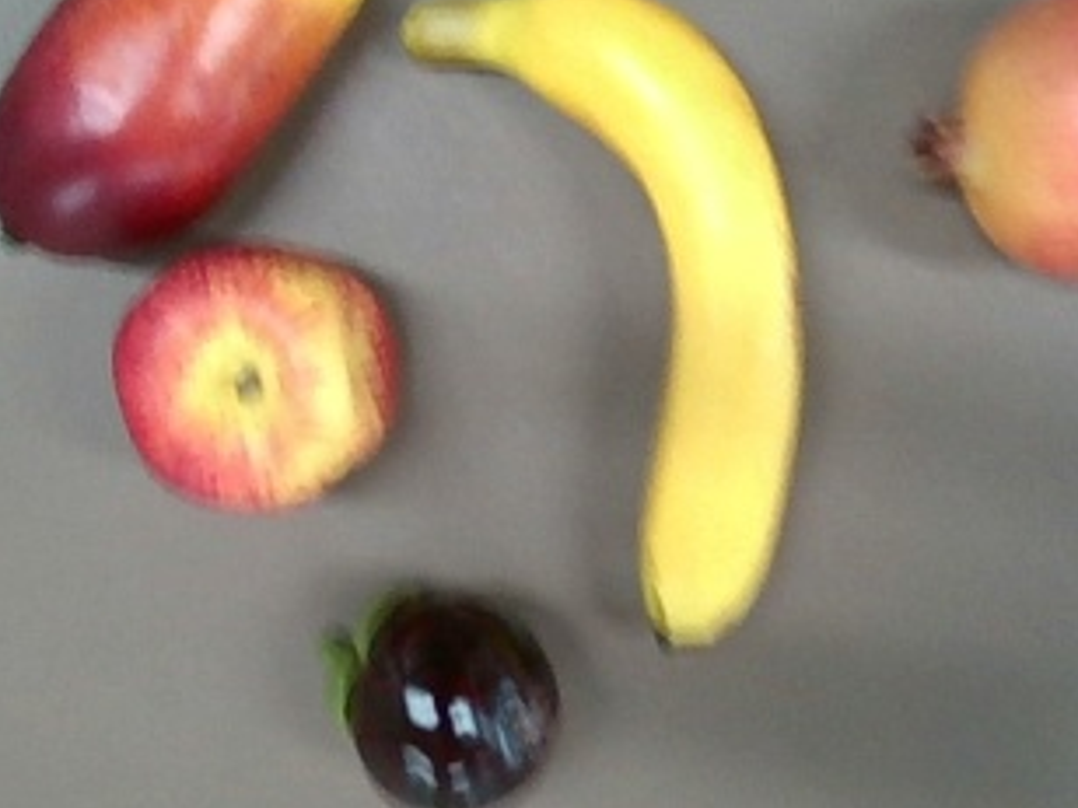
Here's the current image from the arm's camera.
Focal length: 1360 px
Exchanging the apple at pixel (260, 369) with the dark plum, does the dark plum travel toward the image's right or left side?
Left.
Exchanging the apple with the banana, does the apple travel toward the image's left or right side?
Right.
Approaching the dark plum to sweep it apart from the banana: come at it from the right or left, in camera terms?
Right.
